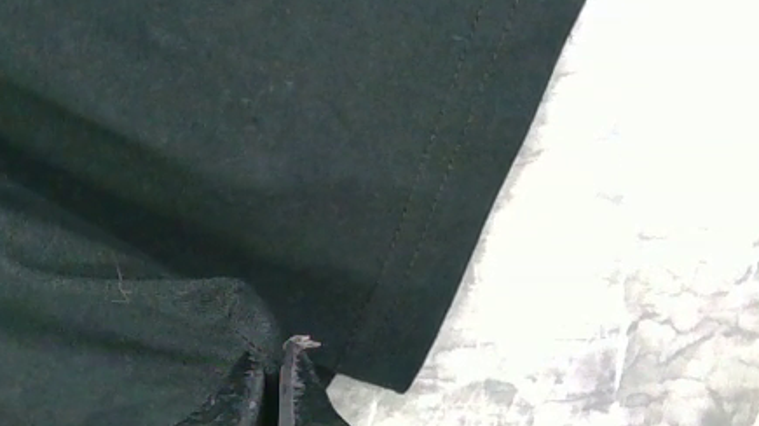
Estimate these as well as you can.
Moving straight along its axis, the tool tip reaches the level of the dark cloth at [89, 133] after 2.1 in.
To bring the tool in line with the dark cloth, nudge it left.
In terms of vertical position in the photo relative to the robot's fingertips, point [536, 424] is further down.
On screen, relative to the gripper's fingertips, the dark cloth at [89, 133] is higher.
